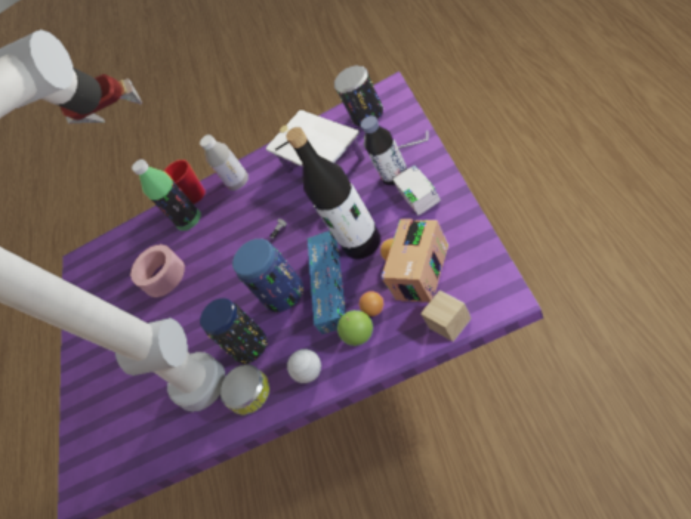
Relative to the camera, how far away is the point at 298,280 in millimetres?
1239

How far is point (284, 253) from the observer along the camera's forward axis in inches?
52.49

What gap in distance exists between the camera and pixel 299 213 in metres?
1.382

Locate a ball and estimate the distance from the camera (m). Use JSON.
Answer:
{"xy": [304, 365], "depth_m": 1.095}

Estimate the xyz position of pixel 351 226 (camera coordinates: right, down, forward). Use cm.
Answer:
(0.9, -5.7, 117.6)

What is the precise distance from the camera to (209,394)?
1.168 metres

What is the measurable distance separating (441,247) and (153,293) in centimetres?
63.4

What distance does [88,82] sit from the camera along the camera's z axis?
40.61 inches

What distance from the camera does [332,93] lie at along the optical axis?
9.279 feet

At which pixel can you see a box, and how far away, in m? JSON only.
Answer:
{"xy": [416, 190], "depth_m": 1.242}

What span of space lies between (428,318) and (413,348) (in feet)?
0.215

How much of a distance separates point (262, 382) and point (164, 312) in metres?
0.350

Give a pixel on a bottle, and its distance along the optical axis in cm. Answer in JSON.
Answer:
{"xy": [167, 197], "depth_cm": 141.5}

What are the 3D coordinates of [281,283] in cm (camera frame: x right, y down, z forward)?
(-11.7, 4.3, 119.1)

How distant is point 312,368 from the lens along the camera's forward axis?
3.608 ft

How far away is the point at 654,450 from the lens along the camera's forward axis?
5.171 feet
